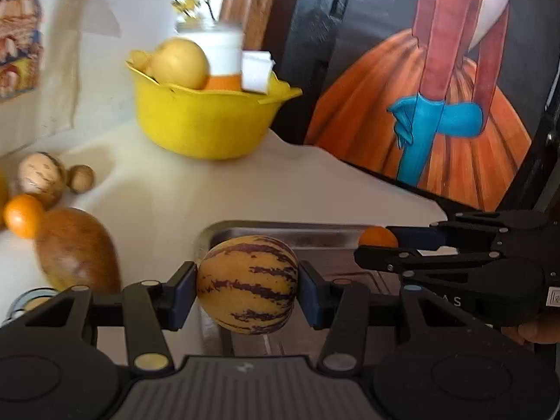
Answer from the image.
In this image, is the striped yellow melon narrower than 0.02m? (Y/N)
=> N
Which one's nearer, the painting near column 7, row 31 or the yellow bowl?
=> The painting, I think.
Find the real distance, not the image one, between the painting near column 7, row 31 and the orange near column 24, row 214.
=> Around 0.153m, point to point.
